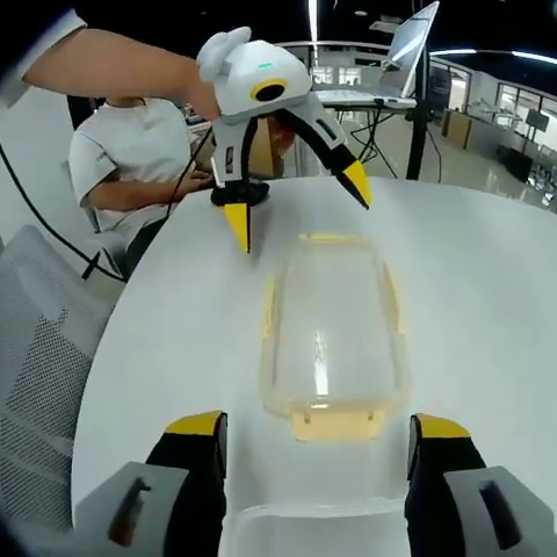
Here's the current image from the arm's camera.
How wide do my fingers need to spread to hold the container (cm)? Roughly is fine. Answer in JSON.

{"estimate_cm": 12}

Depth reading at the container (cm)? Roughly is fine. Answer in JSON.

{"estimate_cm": 19}

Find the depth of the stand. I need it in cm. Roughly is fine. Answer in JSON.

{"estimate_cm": 49}

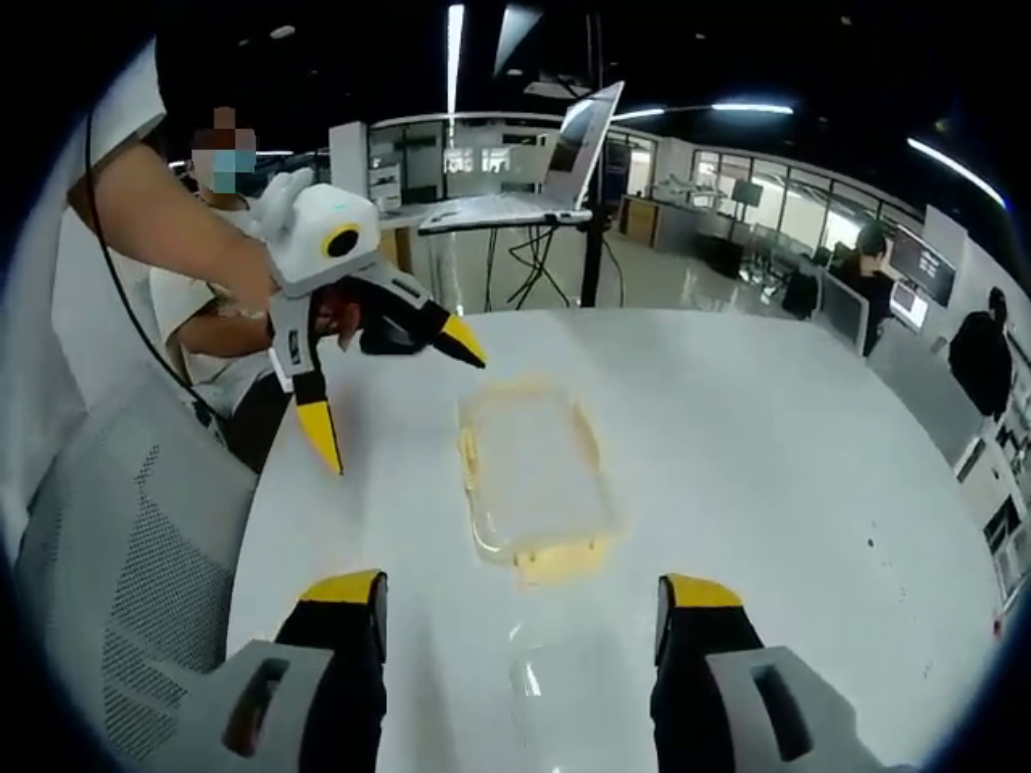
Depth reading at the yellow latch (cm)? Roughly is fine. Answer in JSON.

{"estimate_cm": 21}

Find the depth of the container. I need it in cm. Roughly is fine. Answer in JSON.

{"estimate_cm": 27}

